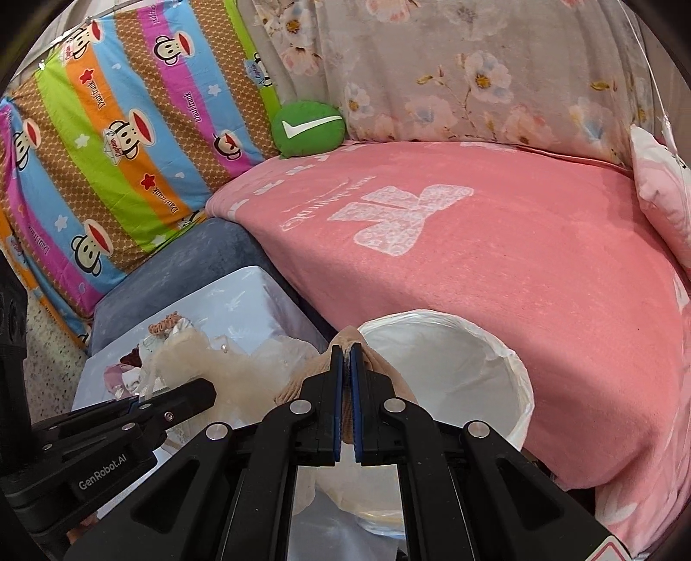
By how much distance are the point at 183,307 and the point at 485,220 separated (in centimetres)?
63.6

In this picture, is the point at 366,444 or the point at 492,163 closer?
the point at 366,444

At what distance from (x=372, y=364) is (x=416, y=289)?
0.760ft

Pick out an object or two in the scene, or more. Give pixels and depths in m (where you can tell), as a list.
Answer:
- white-lined trash bin [454,358]: 0.338 m
- striped monkey-print pillow [108,143]

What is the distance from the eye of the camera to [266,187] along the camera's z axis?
86.6 centimetres

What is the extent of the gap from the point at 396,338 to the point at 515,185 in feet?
1.395

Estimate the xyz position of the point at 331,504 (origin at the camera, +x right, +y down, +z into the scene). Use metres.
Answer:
(-0.016, 0.205, 0.196)

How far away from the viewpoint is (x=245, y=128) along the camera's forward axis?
0.998m

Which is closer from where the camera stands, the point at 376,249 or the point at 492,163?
the point at 376,249

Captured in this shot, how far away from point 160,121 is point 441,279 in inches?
44.40

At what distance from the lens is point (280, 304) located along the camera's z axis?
20.01 inches

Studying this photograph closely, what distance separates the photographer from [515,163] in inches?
21.03

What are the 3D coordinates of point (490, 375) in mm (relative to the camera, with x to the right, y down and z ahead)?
(174, 103, 280)

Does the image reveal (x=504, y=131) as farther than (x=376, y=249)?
Yes

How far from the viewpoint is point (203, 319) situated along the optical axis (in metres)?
0.469

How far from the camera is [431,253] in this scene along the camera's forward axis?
1.224 ft

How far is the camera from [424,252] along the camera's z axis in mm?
379

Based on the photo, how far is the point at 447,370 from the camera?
0.360 meters
